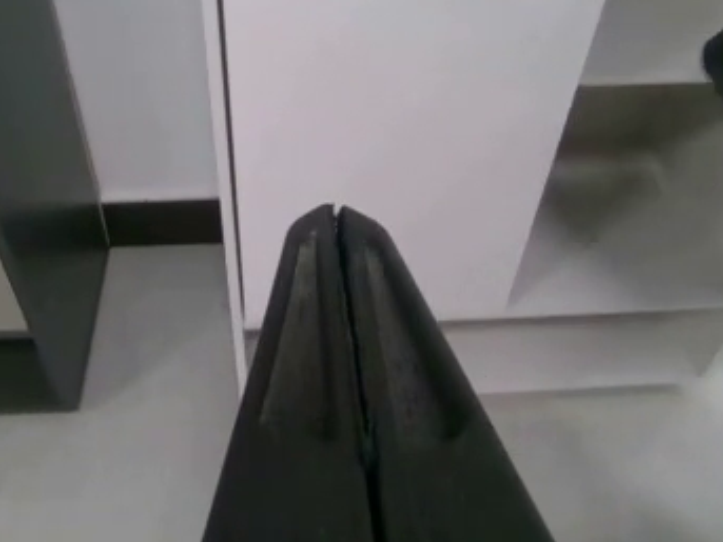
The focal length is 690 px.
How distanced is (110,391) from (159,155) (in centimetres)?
24.8

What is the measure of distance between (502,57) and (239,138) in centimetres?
16.4

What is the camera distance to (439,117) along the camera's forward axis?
0.43m

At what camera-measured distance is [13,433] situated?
597 mm

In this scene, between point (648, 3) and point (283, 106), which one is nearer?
point (283, 106)

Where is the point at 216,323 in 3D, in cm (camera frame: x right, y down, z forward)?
(-15.3, 5.5, 71.0)

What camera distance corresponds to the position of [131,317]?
2.311ft

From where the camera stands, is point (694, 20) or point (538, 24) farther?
point (694, 20)

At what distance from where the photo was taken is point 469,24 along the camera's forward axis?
393 millimetres

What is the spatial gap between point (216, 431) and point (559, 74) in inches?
16.27

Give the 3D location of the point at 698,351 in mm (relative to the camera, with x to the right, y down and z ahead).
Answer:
(306, 73, 670)

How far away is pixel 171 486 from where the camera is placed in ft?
1.90

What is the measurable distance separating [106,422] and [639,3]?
582 millimetres

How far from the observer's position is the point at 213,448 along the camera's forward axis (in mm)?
610

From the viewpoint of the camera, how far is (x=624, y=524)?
0.61 meters

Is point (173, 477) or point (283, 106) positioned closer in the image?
point (283, 106)

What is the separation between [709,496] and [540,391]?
6.29 inches

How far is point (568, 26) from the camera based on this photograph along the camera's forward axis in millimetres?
404

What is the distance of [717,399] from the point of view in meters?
0.69

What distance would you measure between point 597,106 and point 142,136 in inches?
18.20

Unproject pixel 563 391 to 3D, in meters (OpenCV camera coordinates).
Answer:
(0.192, 0.116, 0.691)
